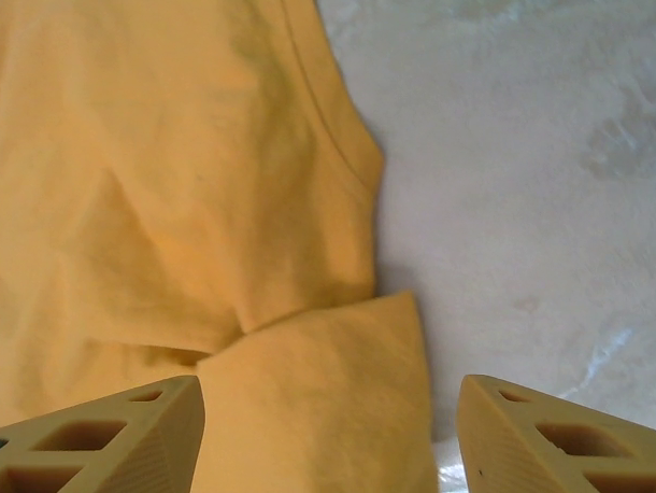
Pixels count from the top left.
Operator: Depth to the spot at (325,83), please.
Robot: The depth is 20 cm.
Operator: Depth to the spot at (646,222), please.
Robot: The depth is 15 cm.
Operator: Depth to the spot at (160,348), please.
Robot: The depth is 24 cm.
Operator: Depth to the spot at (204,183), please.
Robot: The depth is 21 cm.
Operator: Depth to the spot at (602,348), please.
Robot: The depth is 16 cm.
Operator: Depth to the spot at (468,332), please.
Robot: The depth is 18 cm.
